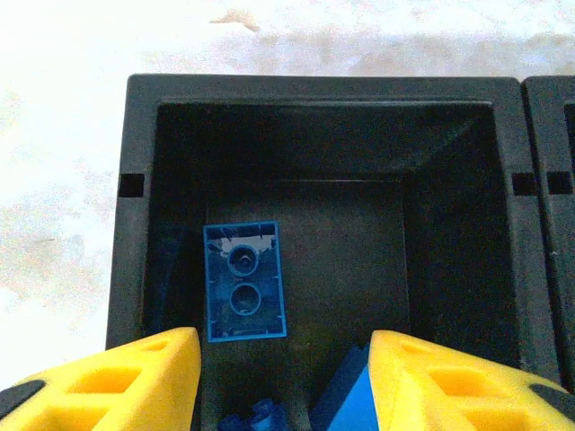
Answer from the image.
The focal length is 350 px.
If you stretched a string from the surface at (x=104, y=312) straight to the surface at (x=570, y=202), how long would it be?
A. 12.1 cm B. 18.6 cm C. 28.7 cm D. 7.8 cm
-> B
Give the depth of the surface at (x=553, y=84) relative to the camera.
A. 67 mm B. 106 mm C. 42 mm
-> B
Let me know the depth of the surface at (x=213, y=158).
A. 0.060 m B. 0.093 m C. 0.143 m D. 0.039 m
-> C
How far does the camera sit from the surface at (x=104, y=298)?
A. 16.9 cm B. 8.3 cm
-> A
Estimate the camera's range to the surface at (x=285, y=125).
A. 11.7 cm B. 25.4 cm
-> A
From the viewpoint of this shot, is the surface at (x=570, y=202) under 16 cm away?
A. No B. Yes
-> B
